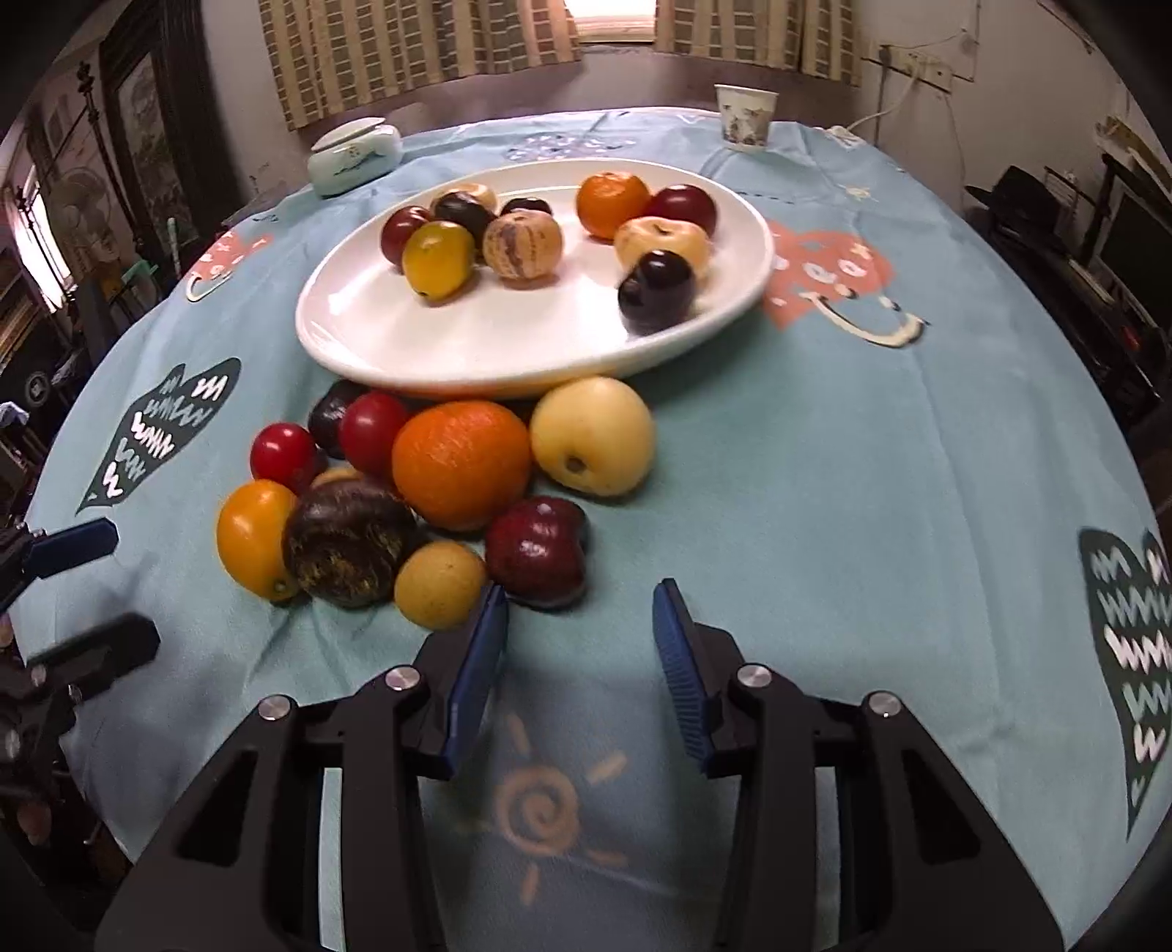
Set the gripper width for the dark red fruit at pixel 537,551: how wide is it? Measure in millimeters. I'd estimate 27 mm.
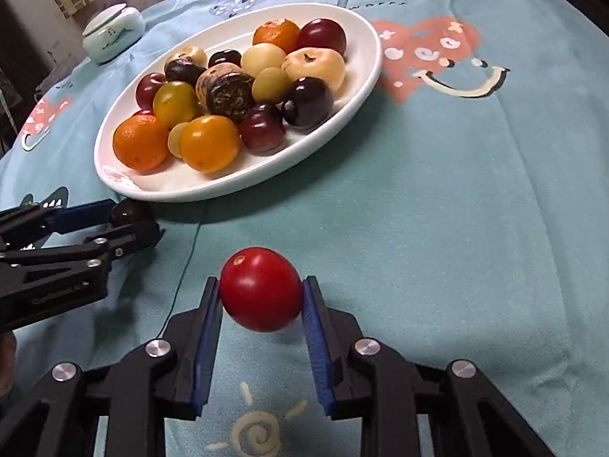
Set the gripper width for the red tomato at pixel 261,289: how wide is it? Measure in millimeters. I'd estimate 29 mm.
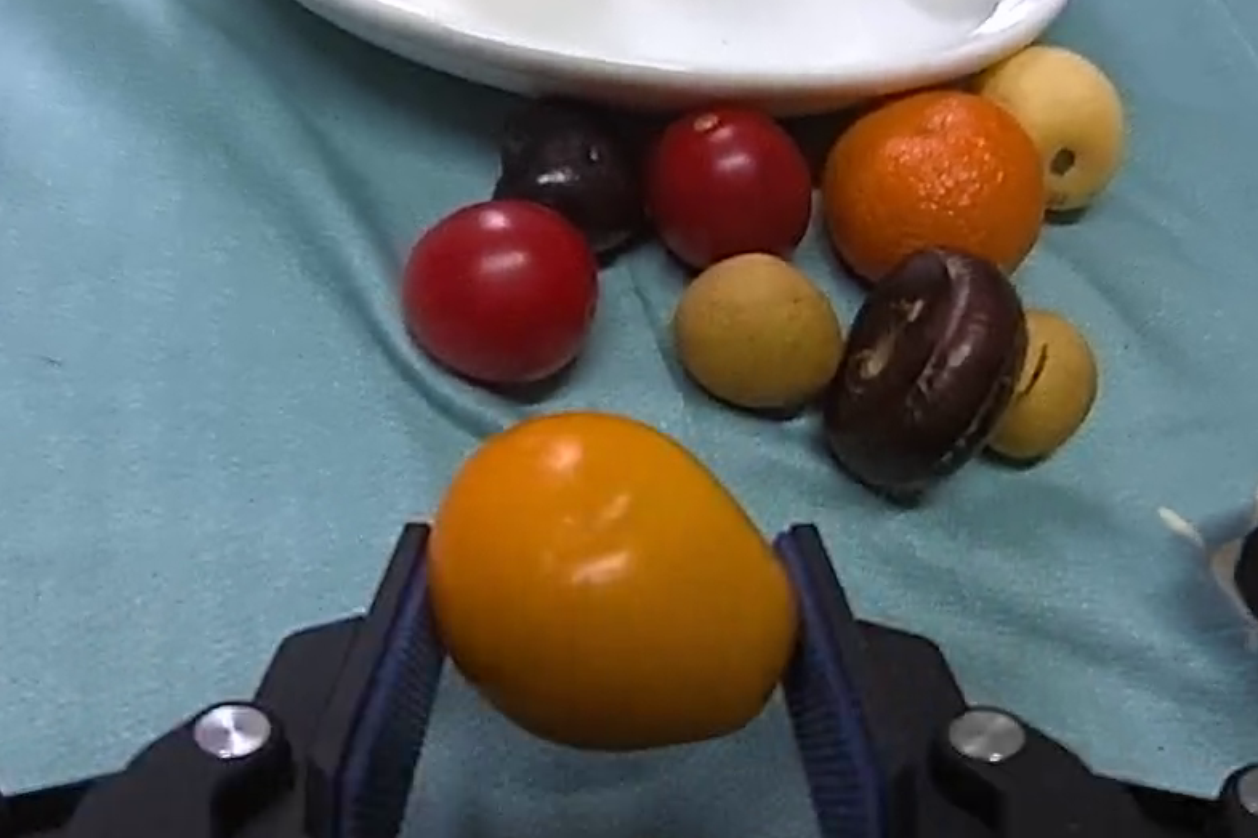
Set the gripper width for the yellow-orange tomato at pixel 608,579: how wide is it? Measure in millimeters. I'd estimate 41 mm.
